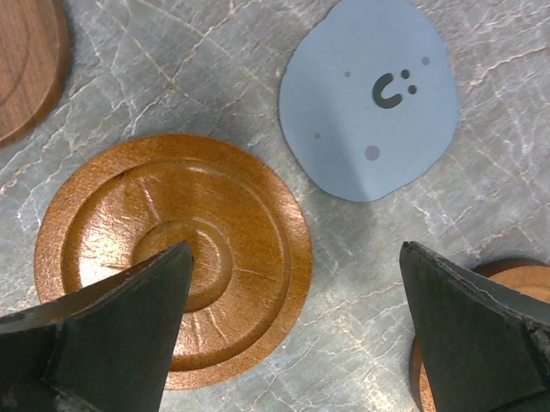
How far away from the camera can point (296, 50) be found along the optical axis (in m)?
0.156

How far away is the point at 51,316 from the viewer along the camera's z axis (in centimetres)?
7.9

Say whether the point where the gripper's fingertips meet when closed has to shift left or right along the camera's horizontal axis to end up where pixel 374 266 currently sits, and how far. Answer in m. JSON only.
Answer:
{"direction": "right", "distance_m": 0.040}

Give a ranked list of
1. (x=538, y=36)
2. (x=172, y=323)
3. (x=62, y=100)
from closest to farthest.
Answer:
(x=172, y=323), (x=62, y=100), (x=538, y=36)

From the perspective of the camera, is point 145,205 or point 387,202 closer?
point 145,205

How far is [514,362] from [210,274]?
11.8 centimetres

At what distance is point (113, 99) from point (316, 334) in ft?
0.450

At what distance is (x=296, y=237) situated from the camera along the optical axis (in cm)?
15.8

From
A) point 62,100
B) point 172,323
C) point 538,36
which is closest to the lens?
point 172,323

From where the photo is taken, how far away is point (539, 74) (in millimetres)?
172

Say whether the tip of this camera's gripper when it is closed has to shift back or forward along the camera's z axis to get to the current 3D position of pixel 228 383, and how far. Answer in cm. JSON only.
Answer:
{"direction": "forward", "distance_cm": 2.8}

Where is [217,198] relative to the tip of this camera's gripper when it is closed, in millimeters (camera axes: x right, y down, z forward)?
(-31, -20, 4)

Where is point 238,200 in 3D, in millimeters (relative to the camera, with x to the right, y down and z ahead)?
(-15, -2, 154)

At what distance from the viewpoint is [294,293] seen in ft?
0.533

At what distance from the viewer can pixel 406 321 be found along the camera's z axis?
0.603 ft

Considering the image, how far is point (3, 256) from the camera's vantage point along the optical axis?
156 millimetres

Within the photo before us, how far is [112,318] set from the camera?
0.291 ft

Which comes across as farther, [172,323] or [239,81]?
[239,81]

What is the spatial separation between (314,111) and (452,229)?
0.297 ft

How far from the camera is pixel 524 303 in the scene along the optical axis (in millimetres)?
81

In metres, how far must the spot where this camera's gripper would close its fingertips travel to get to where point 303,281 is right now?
0.021

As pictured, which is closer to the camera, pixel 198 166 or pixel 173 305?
pixel 173 305

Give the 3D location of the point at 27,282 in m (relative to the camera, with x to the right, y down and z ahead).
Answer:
(-0.102, 0.032, 0.158)

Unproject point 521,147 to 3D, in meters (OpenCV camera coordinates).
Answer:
(0.123, -0.029, 0.177)

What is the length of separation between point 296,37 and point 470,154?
0.099 meters

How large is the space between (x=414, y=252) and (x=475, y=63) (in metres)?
0.102

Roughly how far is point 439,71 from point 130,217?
149mm
